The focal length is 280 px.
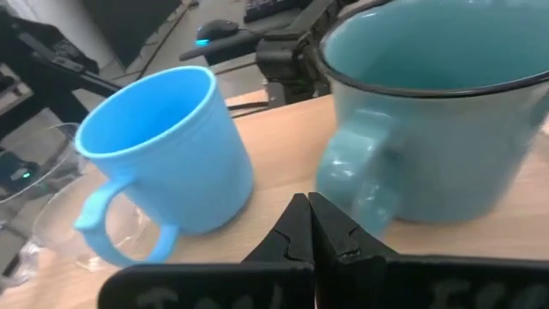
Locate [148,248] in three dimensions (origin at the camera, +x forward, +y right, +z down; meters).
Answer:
(0.199, -0.091, 0.067)

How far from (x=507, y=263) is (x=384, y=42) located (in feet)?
0.54

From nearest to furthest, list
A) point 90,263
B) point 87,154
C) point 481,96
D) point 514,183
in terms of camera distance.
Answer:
point 481,96
point 87,154
point 514,183
point 90,263

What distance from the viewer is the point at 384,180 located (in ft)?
0.44

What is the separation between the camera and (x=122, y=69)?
326.6 cm

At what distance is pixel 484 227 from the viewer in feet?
0.49

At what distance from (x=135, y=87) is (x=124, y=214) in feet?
0.35

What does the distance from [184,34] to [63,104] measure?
144.18 inches

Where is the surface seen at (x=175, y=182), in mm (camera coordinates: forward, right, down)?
(148, -53, 14)

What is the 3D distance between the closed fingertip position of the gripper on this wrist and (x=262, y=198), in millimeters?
101

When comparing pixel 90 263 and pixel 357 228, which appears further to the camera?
pixel 90 263

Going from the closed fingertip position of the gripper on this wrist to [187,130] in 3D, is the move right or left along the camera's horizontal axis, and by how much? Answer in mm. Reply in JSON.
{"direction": "left", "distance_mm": 54}

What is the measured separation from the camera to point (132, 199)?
5.92 inches

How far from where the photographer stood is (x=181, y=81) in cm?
18.8

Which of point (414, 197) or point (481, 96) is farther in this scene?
point (414, 197)

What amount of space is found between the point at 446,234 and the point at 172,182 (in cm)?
15.3

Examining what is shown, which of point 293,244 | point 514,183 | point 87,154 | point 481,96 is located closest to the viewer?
point 293,244

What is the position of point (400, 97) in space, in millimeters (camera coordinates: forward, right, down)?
(103, 46, -21)

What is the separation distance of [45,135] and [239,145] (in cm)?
15.2

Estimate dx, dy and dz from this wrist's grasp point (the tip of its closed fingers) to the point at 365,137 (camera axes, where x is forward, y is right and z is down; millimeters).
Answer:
(2, 26, -26)

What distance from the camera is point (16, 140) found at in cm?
52.5

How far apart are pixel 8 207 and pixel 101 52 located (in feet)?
12.50

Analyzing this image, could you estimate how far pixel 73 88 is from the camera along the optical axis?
40.6 centimetres

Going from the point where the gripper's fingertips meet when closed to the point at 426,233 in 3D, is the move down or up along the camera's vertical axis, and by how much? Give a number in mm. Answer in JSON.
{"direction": "down", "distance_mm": 26}

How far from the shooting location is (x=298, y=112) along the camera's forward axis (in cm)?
27.2

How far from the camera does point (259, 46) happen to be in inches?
16.13

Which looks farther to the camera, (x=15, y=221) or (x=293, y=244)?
(x=15, y=221)
